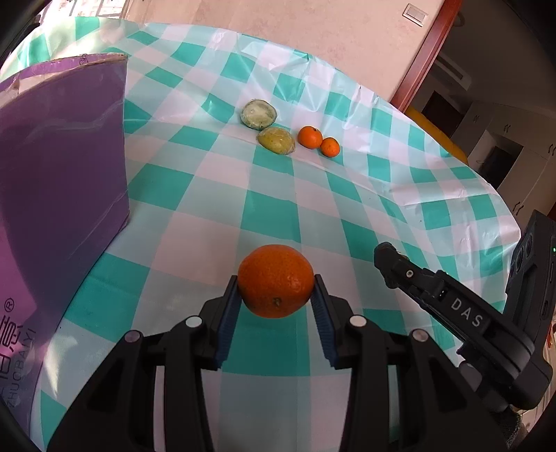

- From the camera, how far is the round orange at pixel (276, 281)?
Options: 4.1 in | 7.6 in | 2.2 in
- 4.1 in
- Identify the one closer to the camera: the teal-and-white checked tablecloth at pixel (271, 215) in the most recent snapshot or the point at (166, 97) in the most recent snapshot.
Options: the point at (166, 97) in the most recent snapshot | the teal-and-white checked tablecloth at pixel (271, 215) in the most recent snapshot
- the teal-and-white checked tablecloth at pixel (271, 215) in the most recent snapshot
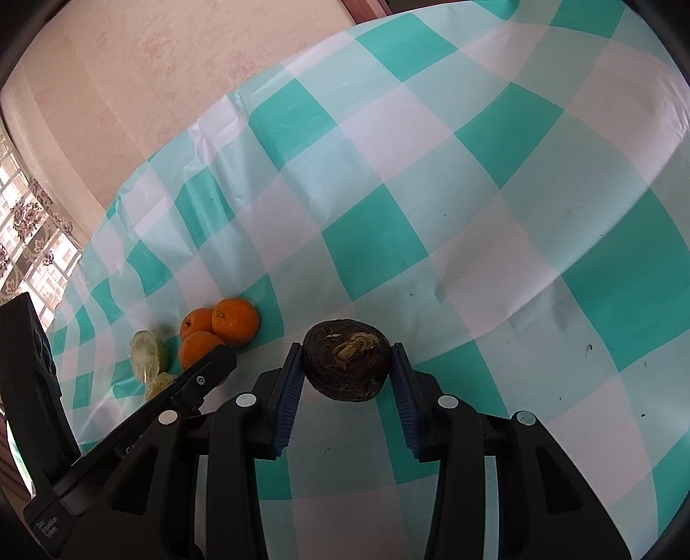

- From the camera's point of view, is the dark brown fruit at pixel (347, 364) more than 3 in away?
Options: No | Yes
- Yes
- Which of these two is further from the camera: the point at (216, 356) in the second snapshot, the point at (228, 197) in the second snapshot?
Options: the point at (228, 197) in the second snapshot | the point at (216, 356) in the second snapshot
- the point at (228, 197) in the second snapshot
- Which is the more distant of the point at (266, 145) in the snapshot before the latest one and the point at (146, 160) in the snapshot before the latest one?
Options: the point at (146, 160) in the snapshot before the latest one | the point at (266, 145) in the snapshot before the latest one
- the point at (266, 145) in the snapshot before the latest one
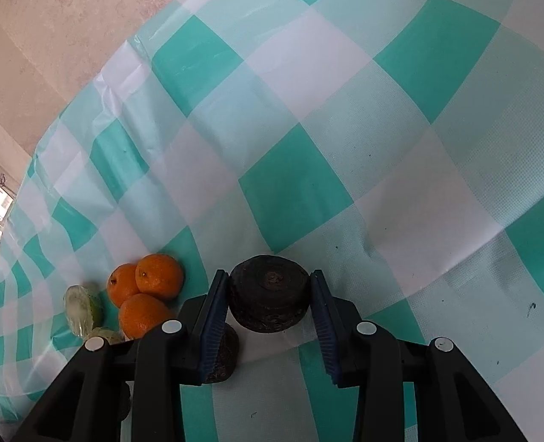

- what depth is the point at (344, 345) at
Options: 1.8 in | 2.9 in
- 2.9 in
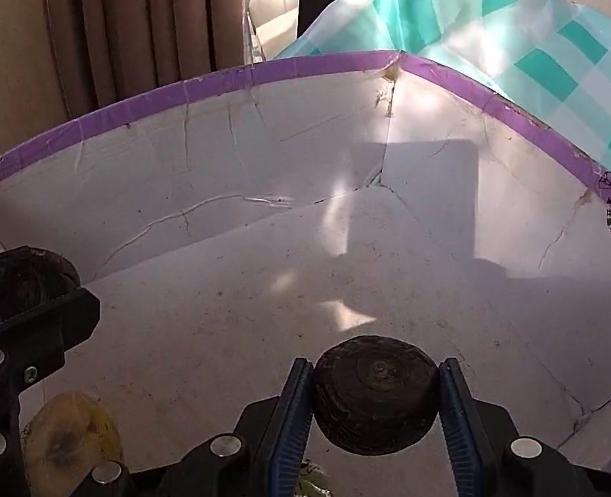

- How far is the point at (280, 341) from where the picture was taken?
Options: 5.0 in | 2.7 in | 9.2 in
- 9.2 in
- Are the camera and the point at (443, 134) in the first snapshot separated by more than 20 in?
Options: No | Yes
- Yes
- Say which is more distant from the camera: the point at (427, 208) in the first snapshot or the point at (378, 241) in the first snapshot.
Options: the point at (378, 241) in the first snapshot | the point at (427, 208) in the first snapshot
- the point at (427, 208) in the first snapshot
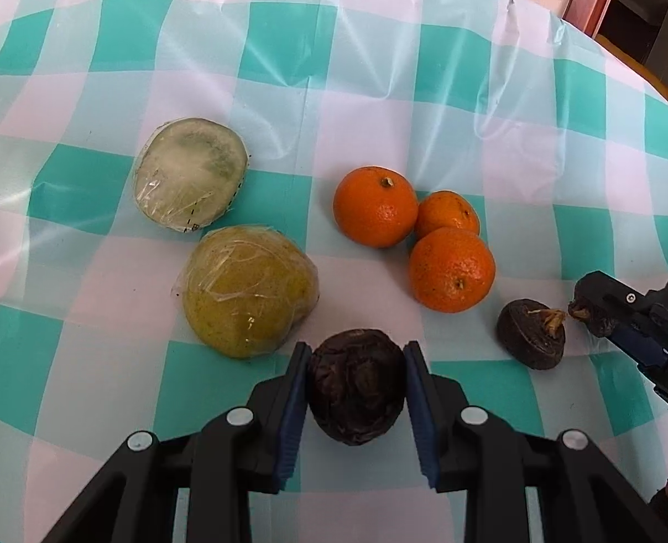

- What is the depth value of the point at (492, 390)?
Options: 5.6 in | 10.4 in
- 5.6 in
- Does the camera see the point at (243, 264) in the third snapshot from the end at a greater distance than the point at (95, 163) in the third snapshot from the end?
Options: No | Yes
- No
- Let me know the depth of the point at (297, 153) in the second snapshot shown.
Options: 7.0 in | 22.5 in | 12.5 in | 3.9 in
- 7.0 in
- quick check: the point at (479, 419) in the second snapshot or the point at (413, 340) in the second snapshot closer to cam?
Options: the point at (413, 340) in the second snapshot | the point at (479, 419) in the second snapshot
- the point at (479, 419) in the second snapshot
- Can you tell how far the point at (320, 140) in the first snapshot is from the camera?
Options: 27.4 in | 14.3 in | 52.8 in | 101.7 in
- 14.3 in
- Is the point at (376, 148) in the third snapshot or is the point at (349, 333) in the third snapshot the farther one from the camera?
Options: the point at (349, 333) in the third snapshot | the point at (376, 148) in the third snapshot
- the point at (376, 148) in the third snapshot
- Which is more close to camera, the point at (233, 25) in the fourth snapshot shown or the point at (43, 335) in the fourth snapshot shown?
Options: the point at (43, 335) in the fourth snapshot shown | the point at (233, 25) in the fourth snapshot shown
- the point at (43, 335) in the fourth snapshot shown
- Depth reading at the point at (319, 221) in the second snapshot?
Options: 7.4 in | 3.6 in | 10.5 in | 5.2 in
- 7.4 in
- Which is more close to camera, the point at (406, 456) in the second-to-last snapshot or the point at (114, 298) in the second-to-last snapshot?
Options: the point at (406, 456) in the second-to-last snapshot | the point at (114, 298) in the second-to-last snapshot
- the point at (406, 456) in the second-to-last snapshot
